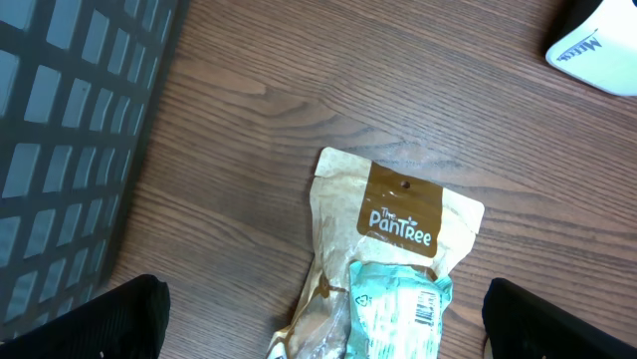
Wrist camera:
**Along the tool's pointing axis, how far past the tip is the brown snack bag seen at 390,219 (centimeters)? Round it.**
Looks like 15 cm.

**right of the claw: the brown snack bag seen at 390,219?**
Yes.

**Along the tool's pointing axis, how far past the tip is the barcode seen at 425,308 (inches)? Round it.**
I'd say 4 in.

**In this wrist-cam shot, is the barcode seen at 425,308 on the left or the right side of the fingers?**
Confirmed: right.

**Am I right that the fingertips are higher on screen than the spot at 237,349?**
Yes.

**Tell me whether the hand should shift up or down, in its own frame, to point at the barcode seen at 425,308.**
In the end effector's frame, pointing straight at the barcode seen at 425,308 requires the gripper to move down.

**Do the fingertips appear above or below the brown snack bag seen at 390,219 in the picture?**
The fingertips appear below the brown snack bag seen at 390,219 in the picture.

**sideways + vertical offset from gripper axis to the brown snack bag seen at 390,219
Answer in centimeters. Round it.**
The gripper should go 6 cm right and 7 cm down.

